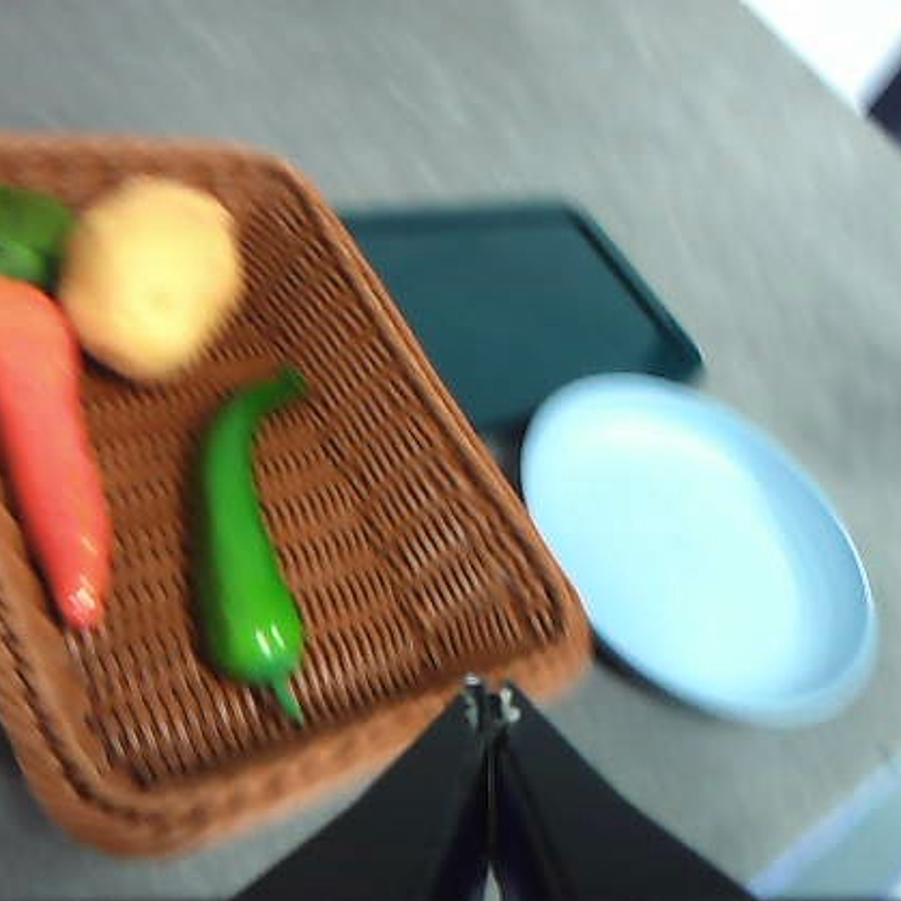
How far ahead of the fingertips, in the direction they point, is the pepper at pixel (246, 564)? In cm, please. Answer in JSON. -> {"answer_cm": 19.6}
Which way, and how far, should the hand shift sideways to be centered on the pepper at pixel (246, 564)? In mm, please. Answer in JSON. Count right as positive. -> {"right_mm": -85}
